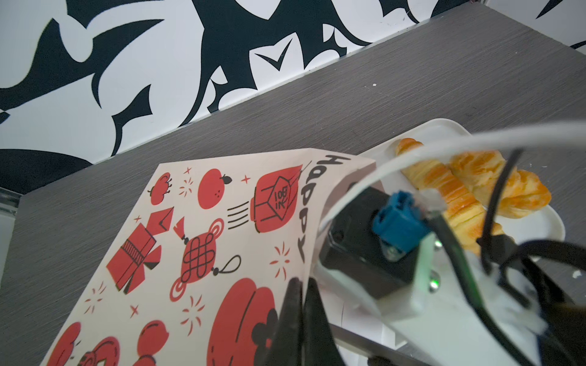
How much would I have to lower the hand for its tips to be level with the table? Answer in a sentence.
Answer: I'd estimate 19.5 centimeters.
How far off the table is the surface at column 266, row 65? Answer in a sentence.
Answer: Its height is 3.1 centimeters.
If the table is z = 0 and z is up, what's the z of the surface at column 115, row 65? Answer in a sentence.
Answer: It's 12.2 centimeters up.
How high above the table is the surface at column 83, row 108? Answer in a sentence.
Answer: It's 8.0 centimeters up.
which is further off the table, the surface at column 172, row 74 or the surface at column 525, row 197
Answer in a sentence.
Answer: It's the surface at column 172, row 74.
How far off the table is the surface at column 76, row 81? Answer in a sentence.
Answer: It's 12.0 centimeters up.
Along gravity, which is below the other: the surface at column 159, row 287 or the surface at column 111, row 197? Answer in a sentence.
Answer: It's the surface at column 111, row 197.
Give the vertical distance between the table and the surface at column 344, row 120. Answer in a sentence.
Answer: Its height is 0.0 centimeters.
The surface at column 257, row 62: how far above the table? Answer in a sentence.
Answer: It's 4.3 centimeters up.
